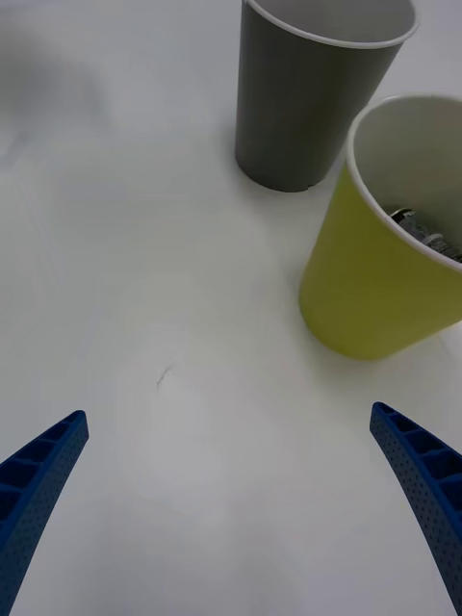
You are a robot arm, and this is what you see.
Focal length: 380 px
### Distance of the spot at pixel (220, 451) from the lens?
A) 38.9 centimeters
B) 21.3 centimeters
A)

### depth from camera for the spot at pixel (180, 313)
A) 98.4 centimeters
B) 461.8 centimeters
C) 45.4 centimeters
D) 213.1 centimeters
C)

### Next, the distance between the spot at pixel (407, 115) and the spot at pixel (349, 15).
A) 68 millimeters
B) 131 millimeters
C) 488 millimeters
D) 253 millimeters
D)

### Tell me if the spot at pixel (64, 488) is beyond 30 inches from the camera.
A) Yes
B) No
B)

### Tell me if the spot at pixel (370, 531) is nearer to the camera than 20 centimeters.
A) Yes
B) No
B)

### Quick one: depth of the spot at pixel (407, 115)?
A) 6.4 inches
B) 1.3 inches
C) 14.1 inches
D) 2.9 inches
C)

